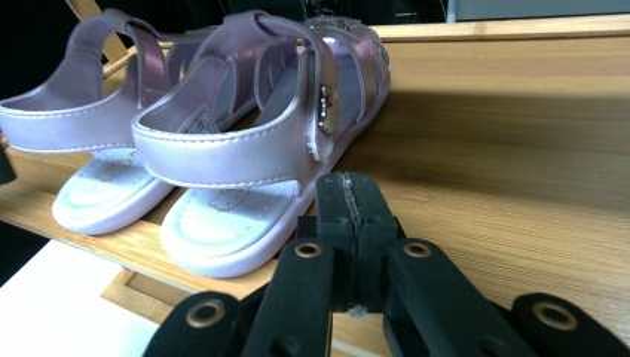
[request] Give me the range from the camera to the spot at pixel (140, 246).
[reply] 14.0 centimetres, roughly.
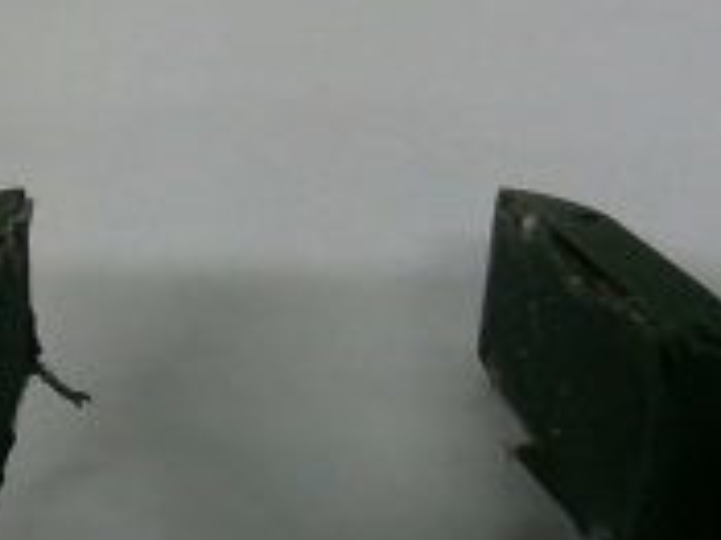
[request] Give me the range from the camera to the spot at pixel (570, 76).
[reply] 13.8 centimetres, roughly.
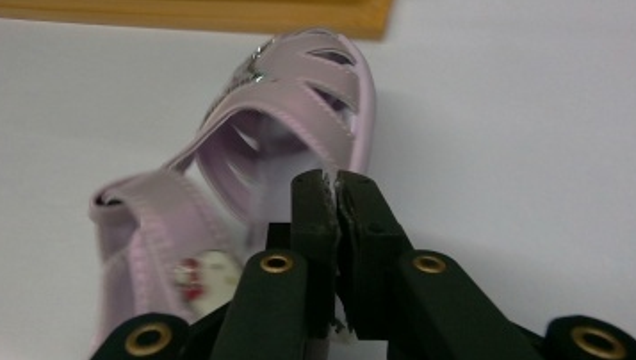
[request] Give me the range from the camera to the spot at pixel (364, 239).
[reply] 7.6 centimetres, roughly.
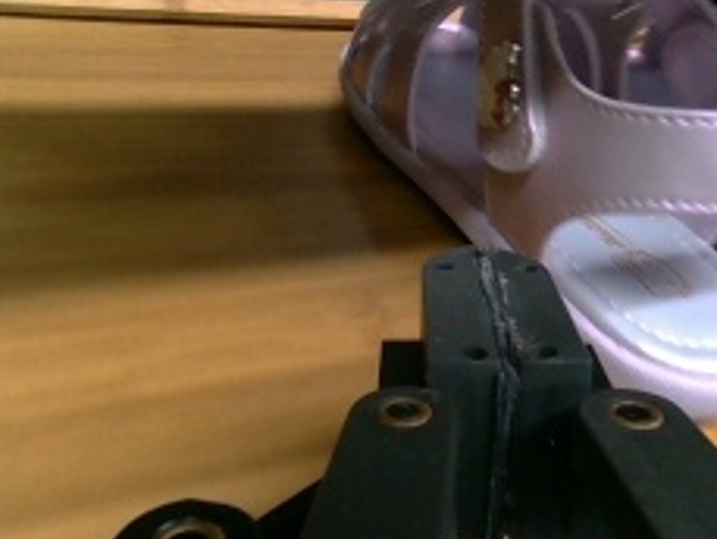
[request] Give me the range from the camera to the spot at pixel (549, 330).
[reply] 8.0 centimetres, roughly.
